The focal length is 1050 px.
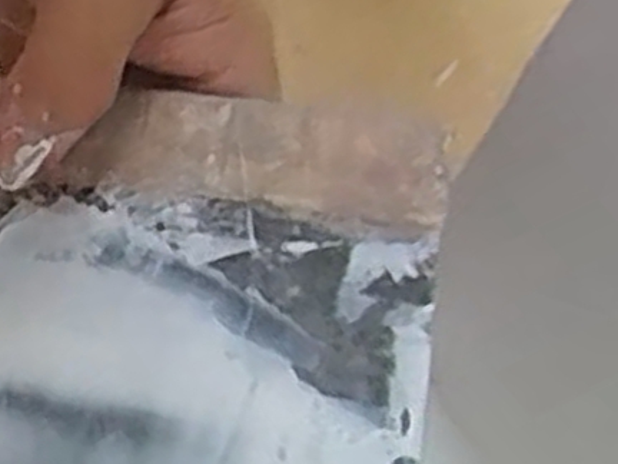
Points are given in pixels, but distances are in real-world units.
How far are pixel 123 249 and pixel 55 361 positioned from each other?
2.9cm

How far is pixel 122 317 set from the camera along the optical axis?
0.224m

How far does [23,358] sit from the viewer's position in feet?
0.729

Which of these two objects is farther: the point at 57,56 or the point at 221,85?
the point at 221,85

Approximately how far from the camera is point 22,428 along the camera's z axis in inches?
8.59

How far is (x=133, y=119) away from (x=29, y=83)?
0.028 metres

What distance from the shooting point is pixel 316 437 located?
21.4 centimetres

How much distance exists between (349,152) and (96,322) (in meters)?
0.064

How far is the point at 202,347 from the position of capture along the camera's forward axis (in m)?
0.221

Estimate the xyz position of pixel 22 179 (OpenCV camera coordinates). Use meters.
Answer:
(-0.063, -0.012, 0.230)

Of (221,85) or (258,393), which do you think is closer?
(258,393)

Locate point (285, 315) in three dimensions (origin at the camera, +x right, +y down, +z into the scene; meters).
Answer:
(-0.005, 0.017, 0.221)

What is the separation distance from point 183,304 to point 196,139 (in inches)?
1.47

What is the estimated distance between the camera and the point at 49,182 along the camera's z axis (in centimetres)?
23.6

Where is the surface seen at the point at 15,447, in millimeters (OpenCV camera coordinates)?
(-62, 46, 217)

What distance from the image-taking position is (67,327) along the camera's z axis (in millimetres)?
223

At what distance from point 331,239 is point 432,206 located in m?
0.021

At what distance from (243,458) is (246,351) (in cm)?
2.2

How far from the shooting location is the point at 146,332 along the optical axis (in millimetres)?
223

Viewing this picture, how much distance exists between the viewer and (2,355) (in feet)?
0.732
